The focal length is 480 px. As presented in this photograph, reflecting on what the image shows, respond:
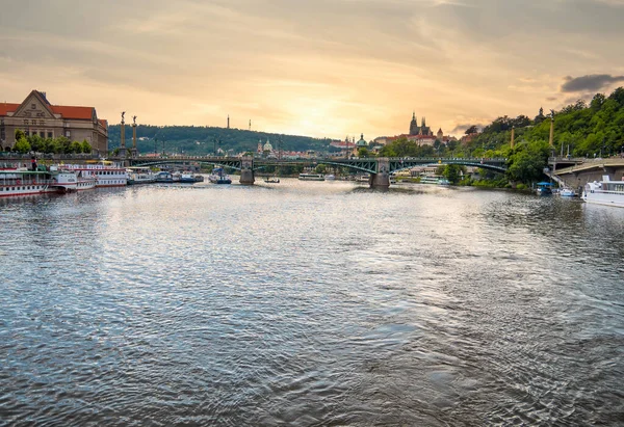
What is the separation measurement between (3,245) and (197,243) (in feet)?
36.3

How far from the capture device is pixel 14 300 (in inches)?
692

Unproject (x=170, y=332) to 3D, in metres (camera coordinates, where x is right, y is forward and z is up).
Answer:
(-4.31, 14.67, -3.63)

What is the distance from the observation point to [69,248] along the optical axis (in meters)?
27.8

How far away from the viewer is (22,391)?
432 inches

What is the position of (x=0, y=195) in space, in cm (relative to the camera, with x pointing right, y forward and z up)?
(-4052, 6291, 230)

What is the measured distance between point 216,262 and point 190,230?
13.2m

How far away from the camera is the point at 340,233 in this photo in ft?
123

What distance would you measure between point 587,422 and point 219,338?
31.2 feet

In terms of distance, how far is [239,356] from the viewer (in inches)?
513

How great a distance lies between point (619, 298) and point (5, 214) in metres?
47.6

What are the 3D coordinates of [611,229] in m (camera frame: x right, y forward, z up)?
(26.36, 42.62, -1.38)

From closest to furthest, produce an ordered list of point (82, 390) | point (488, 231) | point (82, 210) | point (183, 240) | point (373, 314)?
1. point (82, 390)
2. point (373, 314)
3. point (183, 240)
4. point (488, 231)
5. point (82, 210)

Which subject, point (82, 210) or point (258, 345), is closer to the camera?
point (258, 345)

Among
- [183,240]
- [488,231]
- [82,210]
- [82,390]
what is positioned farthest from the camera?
[82,210]

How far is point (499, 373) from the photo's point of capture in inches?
484

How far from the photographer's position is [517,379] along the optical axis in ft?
39.3

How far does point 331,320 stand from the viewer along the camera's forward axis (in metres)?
16.0

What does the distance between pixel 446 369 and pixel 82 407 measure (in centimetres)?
864

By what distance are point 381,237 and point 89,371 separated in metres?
25.8

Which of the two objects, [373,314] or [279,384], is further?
[373,314]

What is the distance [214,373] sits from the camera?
39.5 feet

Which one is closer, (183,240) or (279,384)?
(279,384)
